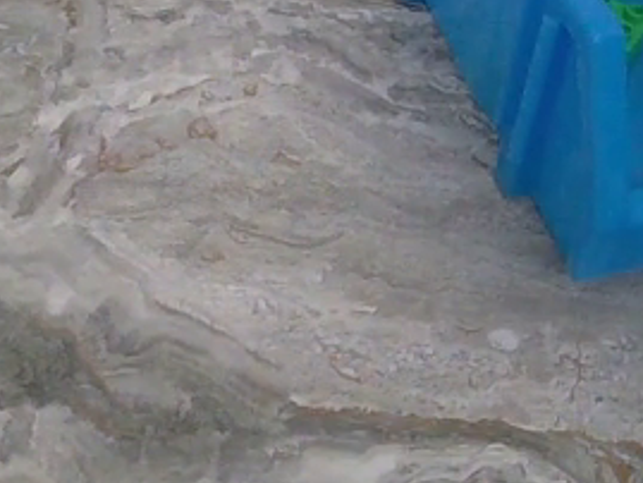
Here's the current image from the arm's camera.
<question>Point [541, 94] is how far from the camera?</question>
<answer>About 351 mm</answer>
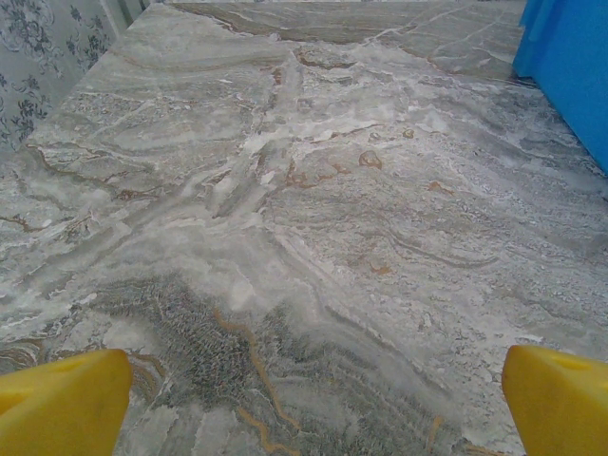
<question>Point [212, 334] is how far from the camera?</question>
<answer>About 160 mm</answer>
